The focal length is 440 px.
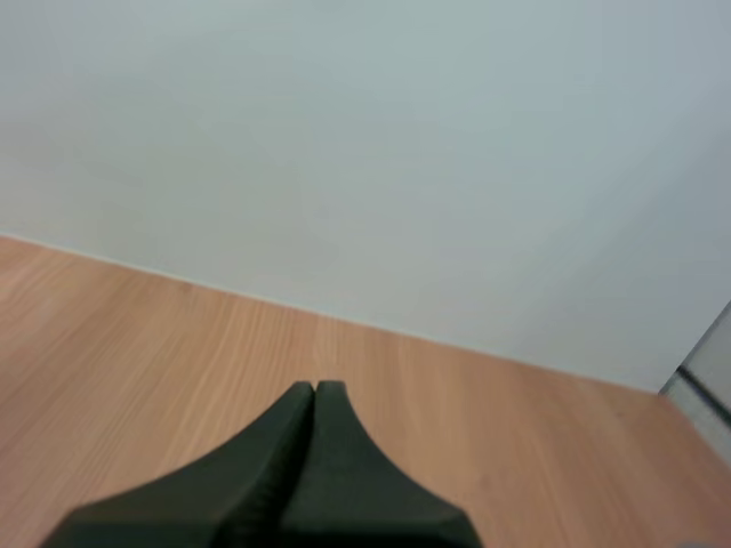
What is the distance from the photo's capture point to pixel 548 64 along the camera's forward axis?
0.339m

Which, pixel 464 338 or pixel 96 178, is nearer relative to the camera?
pixel 96 178

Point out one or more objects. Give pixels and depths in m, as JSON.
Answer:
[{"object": "table", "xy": [171, 330], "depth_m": 0.368}]

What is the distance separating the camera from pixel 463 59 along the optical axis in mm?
337

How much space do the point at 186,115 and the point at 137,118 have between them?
40 millimetres

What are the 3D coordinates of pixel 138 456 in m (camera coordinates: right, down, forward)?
(-0.138, 0.107, 0.264)

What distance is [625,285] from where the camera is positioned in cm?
43.8

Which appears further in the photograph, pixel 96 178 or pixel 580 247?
pixel 580 247

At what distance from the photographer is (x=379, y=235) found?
40.9cm

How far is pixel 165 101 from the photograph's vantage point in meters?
0.350

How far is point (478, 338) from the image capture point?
46.8 centimetres

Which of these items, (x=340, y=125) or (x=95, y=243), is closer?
(x=340, y=125)

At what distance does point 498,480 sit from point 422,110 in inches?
11.54

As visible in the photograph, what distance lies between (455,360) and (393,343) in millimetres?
66

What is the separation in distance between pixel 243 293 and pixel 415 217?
0.184 metres

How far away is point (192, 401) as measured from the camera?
31.1cm

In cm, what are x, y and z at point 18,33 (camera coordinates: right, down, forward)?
(-26.0, -18.2, 32.7)

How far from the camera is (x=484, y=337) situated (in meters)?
0.467
